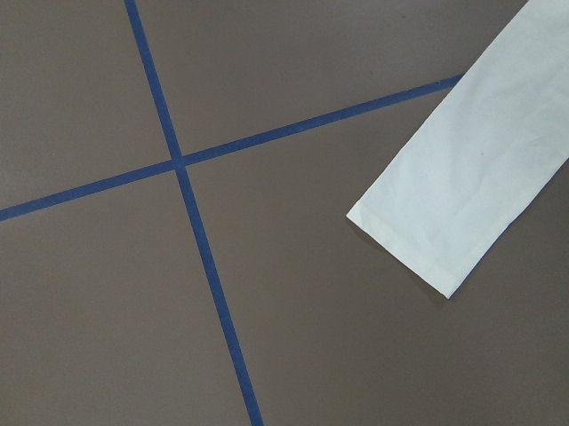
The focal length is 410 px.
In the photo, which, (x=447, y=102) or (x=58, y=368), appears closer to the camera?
(x=58, y=368)

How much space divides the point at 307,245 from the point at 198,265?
10.0 centimetres

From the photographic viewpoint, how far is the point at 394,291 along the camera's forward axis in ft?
1.243

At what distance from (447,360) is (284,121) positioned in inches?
10.48

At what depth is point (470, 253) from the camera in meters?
0.381

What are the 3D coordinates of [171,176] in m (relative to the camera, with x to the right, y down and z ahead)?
(-0.105, -0.036, 0.382)

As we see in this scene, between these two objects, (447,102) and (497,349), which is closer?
(497,349)

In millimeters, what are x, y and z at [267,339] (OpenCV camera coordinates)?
(-16, 110, 367)

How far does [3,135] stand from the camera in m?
0.378

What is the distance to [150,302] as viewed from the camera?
14.43 inches

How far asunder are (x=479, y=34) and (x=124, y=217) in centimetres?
39.1

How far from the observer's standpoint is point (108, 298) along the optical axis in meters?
0.365

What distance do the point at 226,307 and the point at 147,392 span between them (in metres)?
0.098

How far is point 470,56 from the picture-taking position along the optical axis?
1.352 feet

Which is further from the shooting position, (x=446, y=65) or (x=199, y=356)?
(x=446, y=65)

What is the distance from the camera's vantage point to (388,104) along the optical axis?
0.402 m

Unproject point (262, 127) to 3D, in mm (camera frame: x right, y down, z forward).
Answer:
(-21, -84, 392)

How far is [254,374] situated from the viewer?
36.3 cm

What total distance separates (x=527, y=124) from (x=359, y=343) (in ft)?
0.869

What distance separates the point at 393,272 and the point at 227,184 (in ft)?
0.571

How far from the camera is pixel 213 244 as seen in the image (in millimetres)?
376
